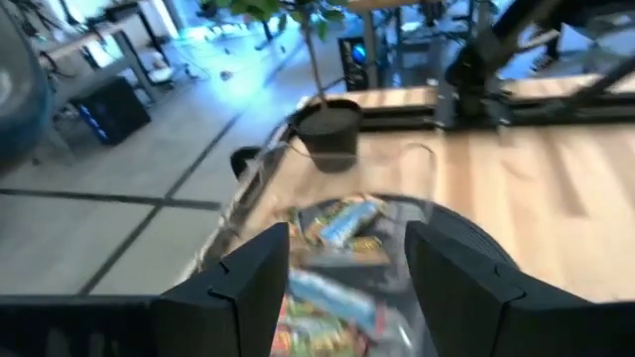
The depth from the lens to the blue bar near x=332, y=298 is 0.36 metres.
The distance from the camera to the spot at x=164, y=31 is 4.46 metres.
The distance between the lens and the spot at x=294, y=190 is 0.58 metres.
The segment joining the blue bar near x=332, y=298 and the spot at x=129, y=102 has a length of 3.40 metres.
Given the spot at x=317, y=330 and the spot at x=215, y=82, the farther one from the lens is the spot at x=215, y=82.
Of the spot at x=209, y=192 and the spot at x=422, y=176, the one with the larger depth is the spot at x=209, y=192.
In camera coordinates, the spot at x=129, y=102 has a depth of 3.07 metres.
